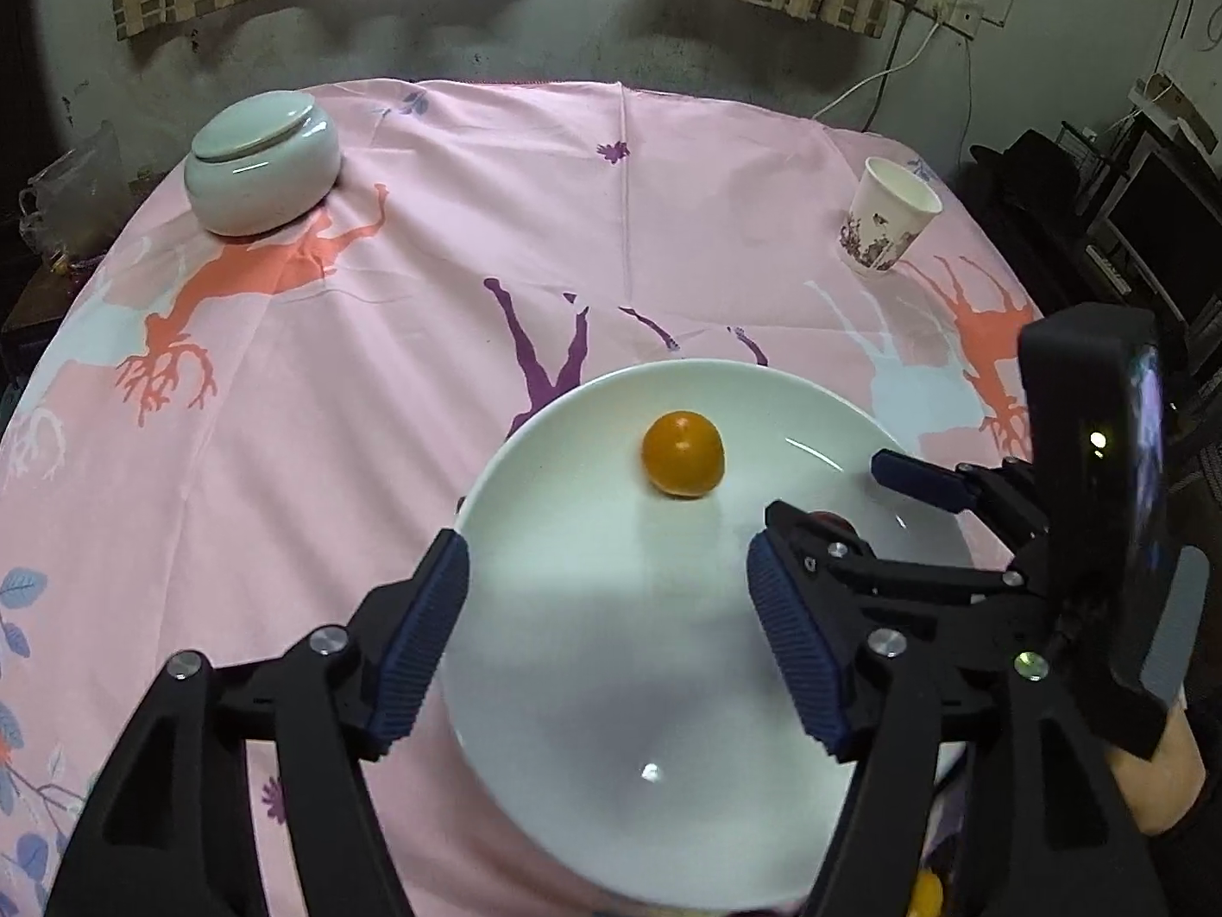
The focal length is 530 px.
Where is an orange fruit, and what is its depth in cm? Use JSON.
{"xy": [683, 453], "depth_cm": 23.4}
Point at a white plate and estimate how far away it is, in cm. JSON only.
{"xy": [570, 715], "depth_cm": 18.7}
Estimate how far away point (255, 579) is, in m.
0.20
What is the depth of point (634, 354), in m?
0.30
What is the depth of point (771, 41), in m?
0.84
